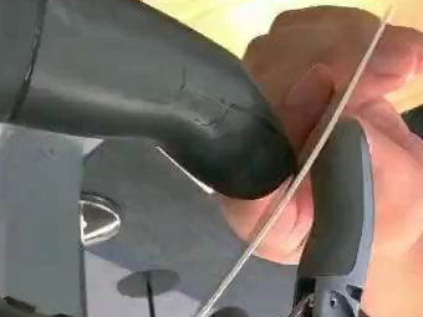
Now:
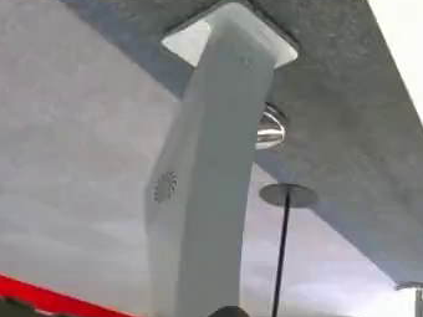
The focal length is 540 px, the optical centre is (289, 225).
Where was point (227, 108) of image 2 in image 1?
[34, 205]
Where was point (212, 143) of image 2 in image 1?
[23, 244]
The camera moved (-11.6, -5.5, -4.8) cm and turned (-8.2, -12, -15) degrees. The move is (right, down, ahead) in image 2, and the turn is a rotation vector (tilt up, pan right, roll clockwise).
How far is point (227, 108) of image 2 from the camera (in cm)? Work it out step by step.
Same point in image 1: (34, 205)
Lens distortion: small
With the camera's turn undone = (34, 205) rotated by (8.2, 12, 15) degrees = (179, 83)
Parallax in x = 179 - 227 = -48 px
Pixels from centre = 179 - 289 = -110 px
Depth = (focal length * move right - pixels from centre * move ahead) / parallax = (540 * (-11.6) - (-110) * (-4.8)) / (-48) = (-6264 - 528) / (-48) = -6792 / (-48) = 141.5 cm
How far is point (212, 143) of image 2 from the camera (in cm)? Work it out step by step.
Same point in image 1: (23, 244)
Lens distortion: small
With the camera's turn undone = (23, 244) rotated by (8.2, 12, 15) degrees = (162, 117)
Parallax in x = 162 - 212 = -50 px
Pixels from centre = 162 - 289 = -127 px
Depth = (focal length * move right - pixels from centre * move ahead) / parallax = (540 * (-11.6) - (-127) * (-4.8)) / (-50) = (-6264 - 609.6) / (-50) = -6873.6 / (-50) = 137.5 cm
